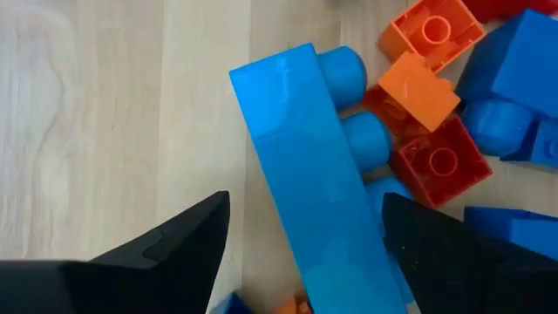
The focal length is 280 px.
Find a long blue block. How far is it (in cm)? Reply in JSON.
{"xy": [506, 86], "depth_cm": 11.5}
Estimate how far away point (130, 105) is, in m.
0.144
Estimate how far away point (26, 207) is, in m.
0.145
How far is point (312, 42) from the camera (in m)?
0.144
